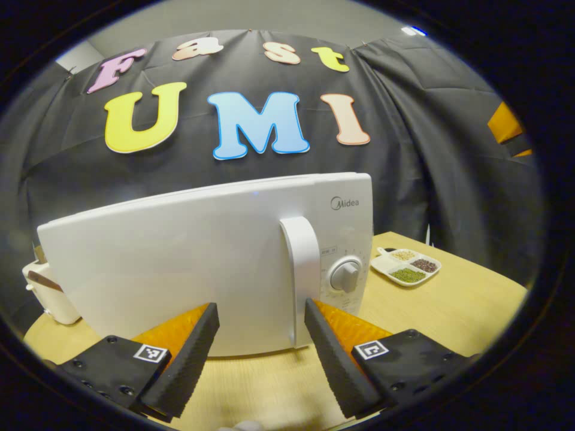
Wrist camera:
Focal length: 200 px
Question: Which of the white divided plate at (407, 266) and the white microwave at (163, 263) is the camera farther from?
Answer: white divided plate

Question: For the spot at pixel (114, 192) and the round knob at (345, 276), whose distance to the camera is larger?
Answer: spot at pixel (114, 192)

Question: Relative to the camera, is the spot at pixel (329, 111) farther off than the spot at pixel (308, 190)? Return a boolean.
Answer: true

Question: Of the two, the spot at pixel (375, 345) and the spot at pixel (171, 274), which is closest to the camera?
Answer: spot at pixel (375, 345)

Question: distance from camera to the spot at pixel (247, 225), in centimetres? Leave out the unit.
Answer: 15.6

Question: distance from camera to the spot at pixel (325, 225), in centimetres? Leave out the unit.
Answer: 18.4

